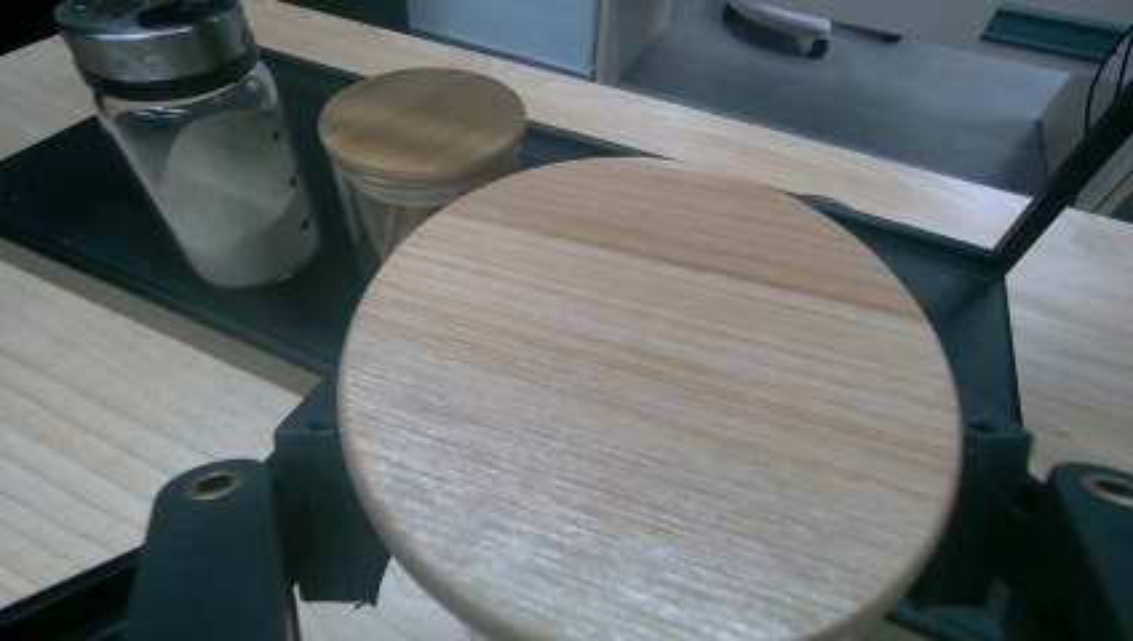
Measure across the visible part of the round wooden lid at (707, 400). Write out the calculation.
True span ≈ 7.5 cm
Edge pixels: (338, 400), (955, 400)
Apparent span = 955 − 338 = 617 px
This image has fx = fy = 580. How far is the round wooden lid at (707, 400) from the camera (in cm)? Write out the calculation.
Depth = focal length × true span / apparent span = 580 × 7.5 / 617 = 7.1 cm
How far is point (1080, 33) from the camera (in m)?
1.170
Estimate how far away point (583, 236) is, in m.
0.088
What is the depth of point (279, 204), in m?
0.224
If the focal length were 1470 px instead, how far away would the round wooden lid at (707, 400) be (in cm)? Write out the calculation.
Depth = focal length × true span / apparent span = 1470 × 7.5 / 617 = 17.9 cm
